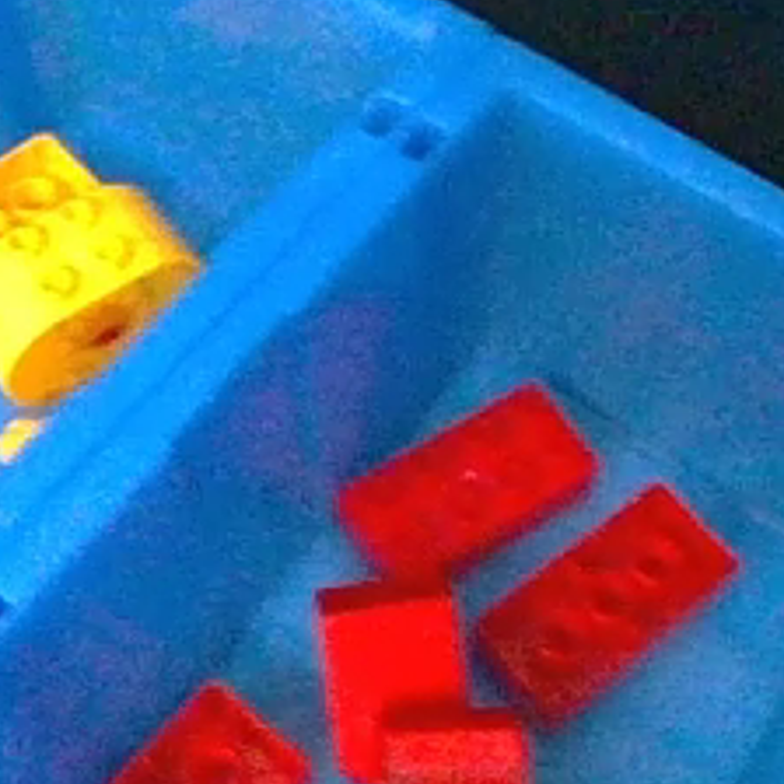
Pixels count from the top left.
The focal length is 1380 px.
Q1. Determine the physical width of the small square red lego at 565,635.
[1] 31 mm [2] 84 mm [3] 51 mm [4] 138 mm
A1. 1

Q2. The length of the small square red lego at 565,635 is what?
[1] 34 mm [2] 126 mm [3] 66 mm
A2. 3

Q3. Kindly provide the distance between the yellow lego at 36,260 and the small square red lego at 565,635.
[1] 170 mm [2] 79 mm
A3. 1

